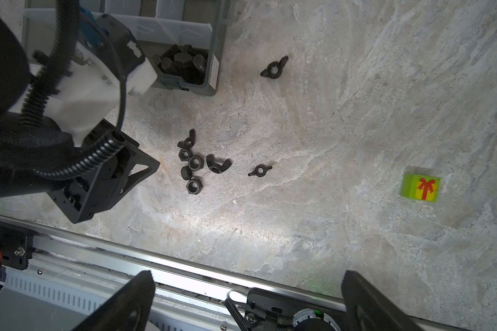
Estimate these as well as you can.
Quick one: gripper-relative move to the white label located at x=214, y=60, all three components (centimetres)? No need to be exact.

left 5 cm; up 9 cm; forward 22 cm

How far ahead along the tool axis is the red bow located at x=426, y=186 from the TCP (centimetres)? No need to be exact.

roughly 14 cm

How far do the fingertips need to slide left or right to match up with the red bow located at x=426, y=186 (centimetres)? No need to be exact.

right 21 cm

